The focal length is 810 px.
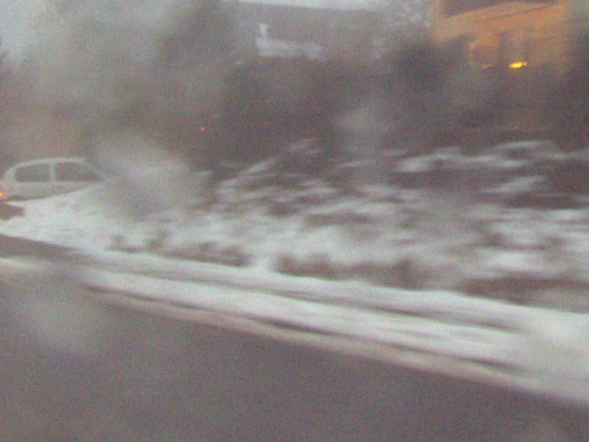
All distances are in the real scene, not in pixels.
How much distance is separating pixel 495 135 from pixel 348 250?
7.47 ft

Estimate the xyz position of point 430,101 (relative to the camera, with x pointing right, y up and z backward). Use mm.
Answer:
(1817, 1544, -10587)

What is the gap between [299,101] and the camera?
11.9 m

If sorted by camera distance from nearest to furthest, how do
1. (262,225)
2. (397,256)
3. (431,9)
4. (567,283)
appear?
1. (567,283)
2. (397,256)
3. (262,225)
4. (431,9)

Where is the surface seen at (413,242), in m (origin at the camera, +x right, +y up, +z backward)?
(1.34, -0.24, -9.07)

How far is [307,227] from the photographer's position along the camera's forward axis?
34.9ft

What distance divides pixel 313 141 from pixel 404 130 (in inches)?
64.7

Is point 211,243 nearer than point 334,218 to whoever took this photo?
No

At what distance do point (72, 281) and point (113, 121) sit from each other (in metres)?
18.1

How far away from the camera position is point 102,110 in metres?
27.7

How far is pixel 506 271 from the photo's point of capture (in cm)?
787

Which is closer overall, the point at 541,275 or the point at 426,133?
the point at 541,275

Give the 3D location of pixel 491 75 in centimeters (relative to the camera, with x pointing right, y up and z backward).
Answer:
(248, 177, -985)

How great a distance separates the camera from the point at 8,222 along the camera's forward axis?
722 inches

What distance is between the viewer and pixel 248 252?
11.0m

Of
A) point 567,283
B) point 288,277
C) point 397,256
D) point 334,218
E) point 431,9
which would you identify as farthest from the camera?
point 431,9

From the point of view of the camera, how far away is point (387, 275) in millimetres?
8962

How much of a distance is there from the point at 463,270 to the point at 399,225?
4.76 feet

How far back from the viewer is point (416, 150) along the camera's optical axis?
10566 mm

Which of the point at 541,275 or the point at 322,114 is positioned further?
the point at 322,114

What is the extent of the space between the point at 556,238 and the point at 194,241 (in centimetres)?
588

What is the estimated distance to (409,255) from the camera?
8.90 m

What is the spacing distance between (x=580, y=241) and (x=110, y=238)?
8.68 m
